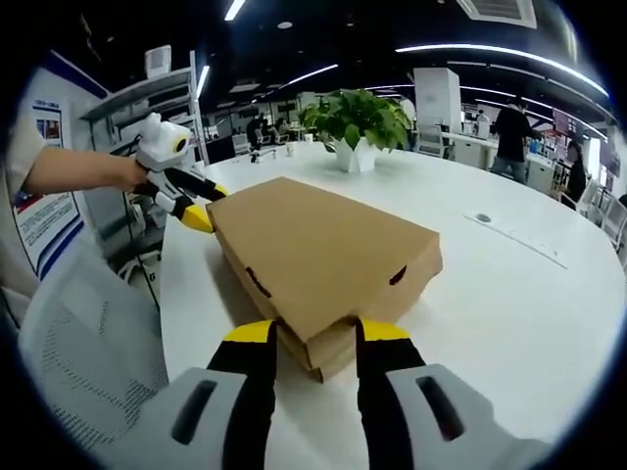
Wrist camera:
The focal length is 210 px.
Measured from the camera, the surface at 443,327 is 173 mm away.
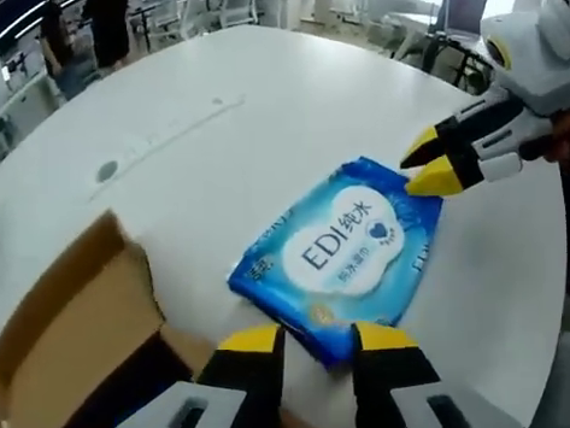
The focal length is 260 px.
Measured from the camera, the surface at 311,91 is 409 mm away.
